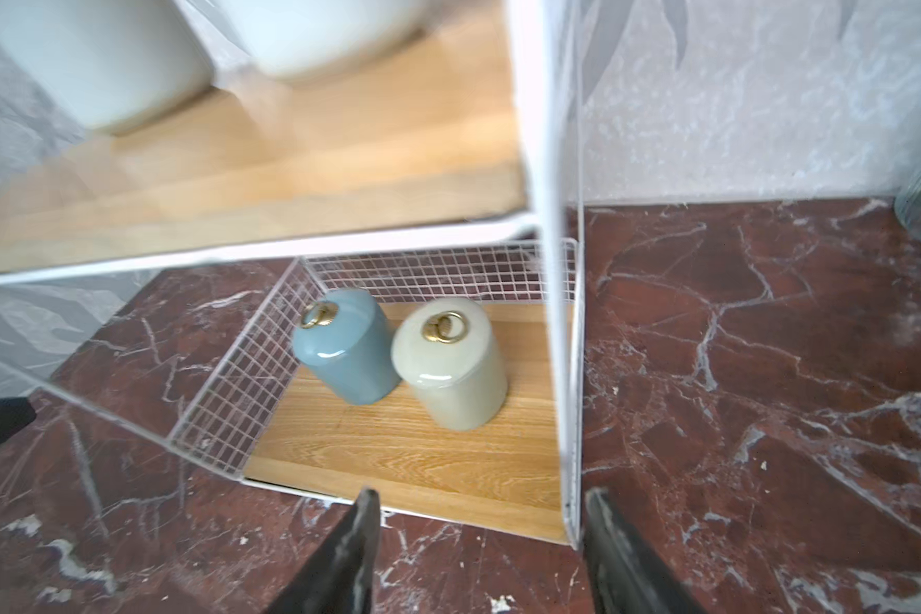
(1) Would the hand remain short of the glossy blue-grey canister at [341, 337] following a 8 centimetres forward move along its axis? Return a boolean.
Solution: true
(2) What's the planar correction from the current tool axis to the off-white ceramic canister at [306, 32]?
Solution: left by 5.8 centimetres / up by 11.1 centimetres
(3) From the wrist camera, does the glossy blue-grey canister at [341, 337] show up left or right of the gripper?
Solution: left
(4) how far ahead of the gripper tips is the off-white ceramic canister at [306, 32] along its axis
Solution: about 7.7 centimetres
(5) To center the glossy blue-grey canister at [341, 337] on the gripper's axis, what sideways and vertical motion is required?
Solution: left by 11.1 centimetres / down by 5.7 centimetres
